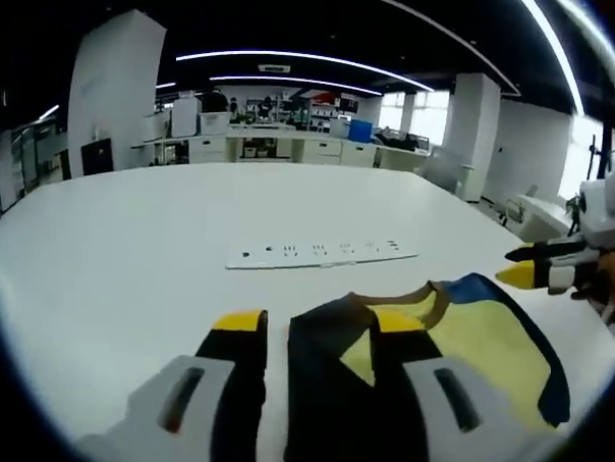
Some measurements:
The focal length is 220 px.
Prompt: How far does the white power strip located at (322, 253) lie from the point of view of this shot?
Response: Around 0.31 m.

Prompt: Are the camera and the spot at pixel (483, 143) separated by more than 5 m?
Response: Nope.

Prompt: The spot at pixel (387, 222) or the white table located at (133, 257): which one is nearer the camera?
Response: The white table located at (133, 257), I think.

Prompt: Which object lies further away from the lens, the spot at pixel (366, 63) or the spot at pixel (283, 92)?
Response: Probably the spot at pixel (283, 92).

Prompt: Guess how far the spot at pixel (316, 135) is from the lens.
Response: That's 2.42 m.

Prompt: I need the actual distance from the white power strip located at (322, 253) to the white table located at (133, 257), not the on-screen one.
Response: Estimated: 0.29 m.

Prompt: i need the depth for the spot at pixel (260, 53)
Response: Somewhere near 3.40 m.

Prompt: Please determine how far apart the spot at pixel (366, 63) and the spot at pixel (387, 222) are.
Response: Straight line: 5.29 m.

